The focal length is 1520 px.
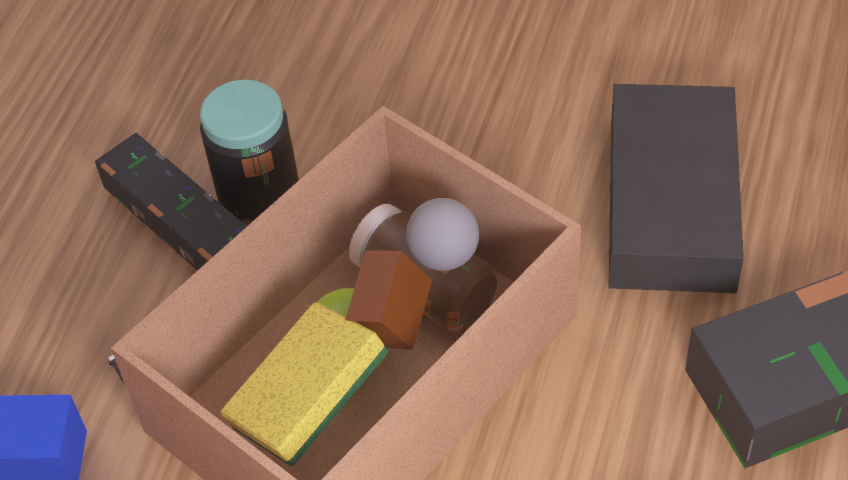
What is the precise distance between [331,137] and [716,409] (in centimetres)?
43.5

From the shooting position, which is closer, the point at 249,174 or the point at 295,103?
the point at 249,174

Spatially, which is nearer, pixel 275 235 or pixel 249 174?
pixel 275 235

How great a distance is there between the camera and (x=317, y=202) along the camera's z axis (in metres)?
1.216

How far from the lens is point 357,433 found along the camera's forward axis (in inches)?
46.63

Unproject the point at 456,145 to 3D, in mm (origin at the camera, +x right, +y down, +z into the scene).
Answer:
(29, -85, 1363)

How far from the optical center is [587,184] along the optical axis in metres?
1.327

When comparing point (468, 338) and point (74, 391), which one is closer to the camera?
point (468, 338)

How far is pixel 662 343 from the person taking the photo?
4.014 feet

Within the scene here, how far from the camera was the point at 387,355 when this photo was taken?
1227 mm

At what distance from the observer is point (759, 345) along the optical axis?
3.759ft

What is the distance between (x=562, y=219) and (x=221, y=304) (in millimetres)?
272

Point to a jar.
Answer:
[247,146]

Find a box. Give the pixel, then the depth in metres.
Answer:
[167,200], 1.292 metres

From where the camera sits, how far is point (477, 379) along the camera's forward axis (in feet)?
3.748

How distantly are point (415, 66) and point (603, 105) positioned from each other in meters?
0.181

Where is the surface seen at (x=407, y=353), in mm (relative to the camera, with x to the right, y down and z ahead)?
(-13, 92, 1227)

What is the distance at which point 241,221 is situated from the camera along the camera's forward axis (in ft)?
4.339

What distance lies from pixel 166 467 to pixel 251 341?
0.127 metres
